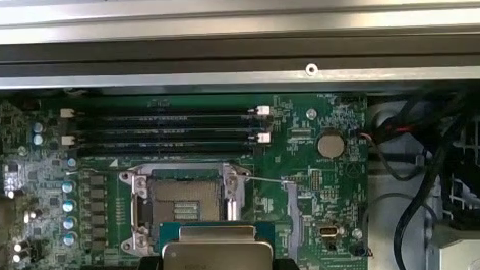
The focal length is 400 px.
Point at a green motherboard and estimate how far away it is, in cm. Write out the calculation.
Location: (64, 150)
Endpoints: (14, 199), (366, 200)
Apparent span = sqrt((366 - 14)**2 + (200 - 199)**2) = 352 px
True span ~ 28.2 cm
Distance = focal length * true span / apparent span = 400 * 28.2 / 352 = 32.0 cm
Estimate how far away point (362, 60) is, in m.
0.16
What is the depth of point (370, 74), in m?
0.16
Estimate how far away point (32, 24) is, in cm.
34.4
